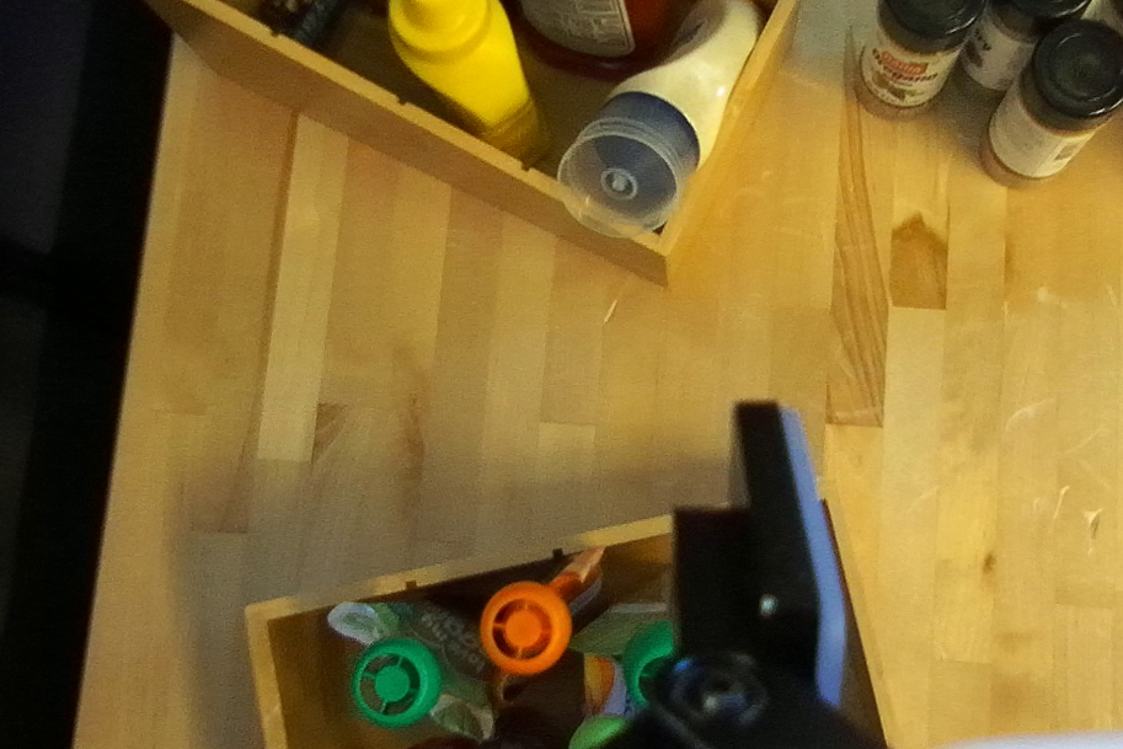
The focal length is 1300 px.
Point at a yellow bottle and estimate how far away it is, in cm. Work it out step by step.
Position in the image: (447, 17)
Endpoints: (437, 91), (511, 29)
Span in pixels = √((511 - 437)² + (91 - 29)²) = 97 px
Physical span ≈ 4.1 cm
Distance from the camera = focal length · physical span / span in pixels = 1300 · 4.1 / 97 = 54.9 cm
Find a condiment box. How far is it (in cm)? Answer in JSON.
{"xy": [348, 86], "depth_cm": 57.2}
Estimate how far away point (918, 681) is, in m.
0.611
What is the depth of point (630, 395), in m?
0.641
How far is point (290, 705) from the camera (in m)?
0.524
